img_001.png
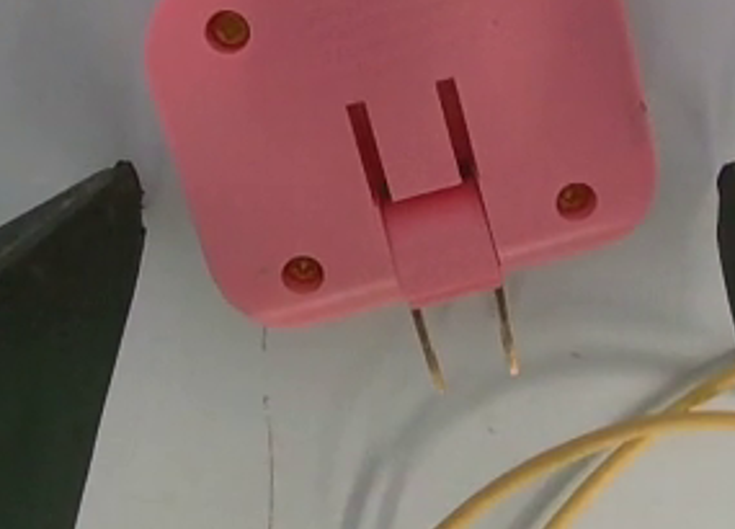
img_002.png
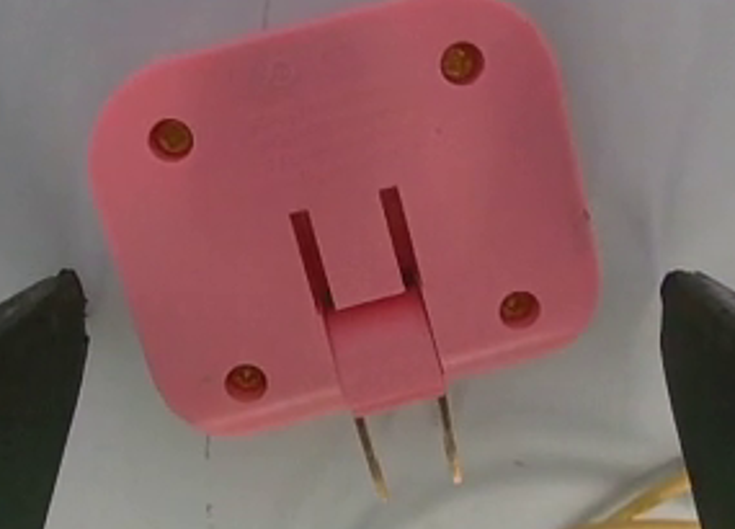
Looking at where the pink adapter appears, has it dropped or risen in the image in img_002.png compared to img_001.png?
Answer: dropped
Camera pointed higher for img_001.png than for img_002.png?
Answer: no
